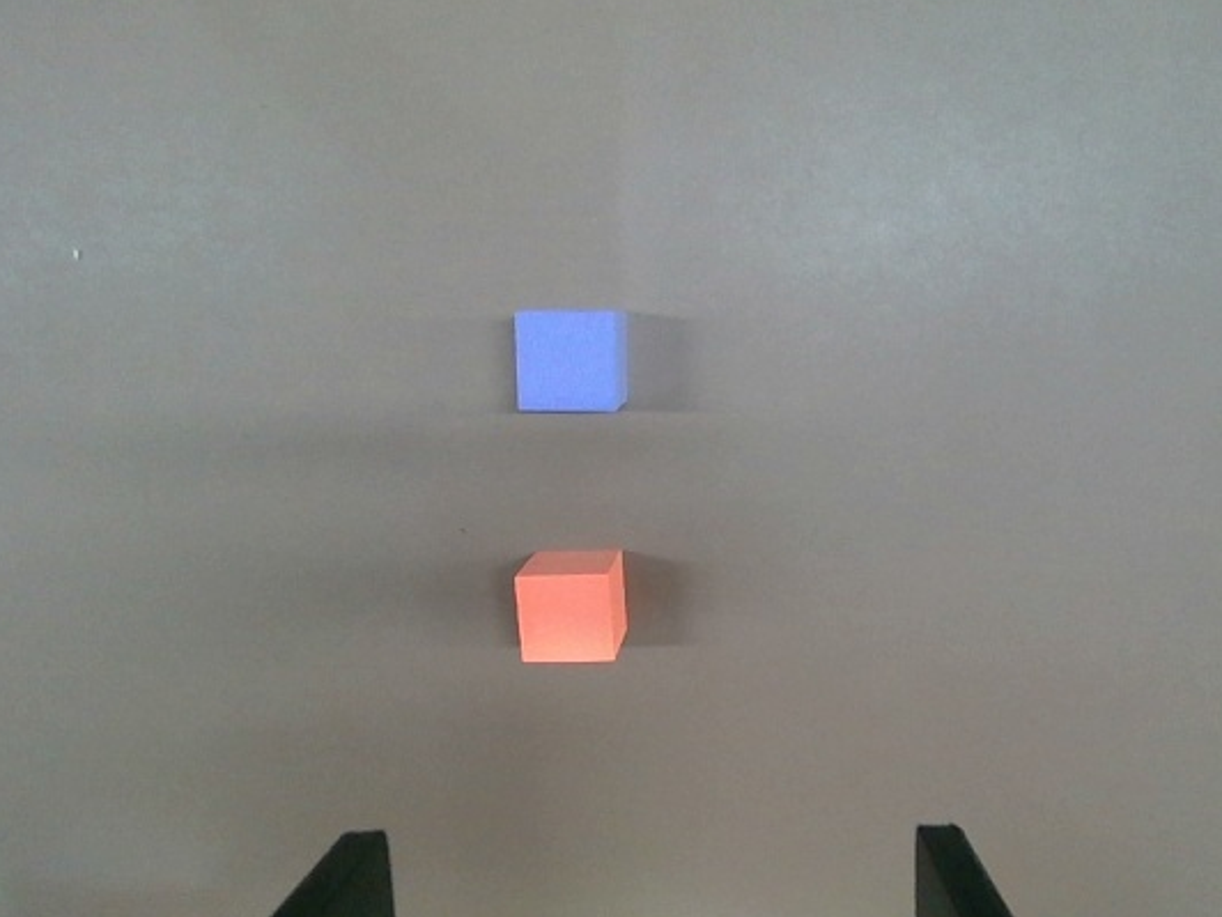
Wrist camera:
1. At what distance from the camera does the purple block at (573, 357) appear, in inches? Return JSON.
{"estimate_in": 21.1}
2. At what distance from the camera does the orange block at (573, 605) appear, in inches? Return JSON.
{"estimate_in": 22.7}
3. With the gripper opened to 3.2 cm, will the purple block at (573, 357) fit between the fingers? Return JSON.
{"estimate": false}
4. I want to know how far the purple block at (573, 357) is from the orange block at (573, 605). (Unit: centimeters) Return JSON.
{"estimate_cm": 15.9}
